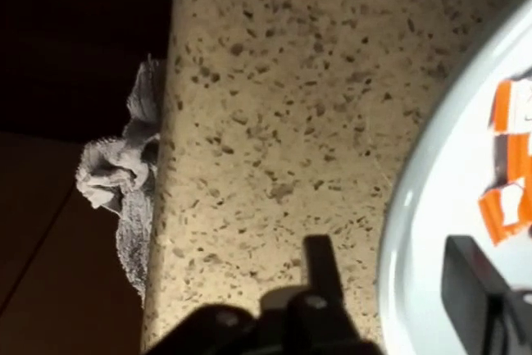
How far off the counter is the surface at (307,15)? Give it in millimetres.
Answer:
0 mm
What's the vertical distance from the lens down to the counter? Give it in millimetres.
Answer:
201 mm
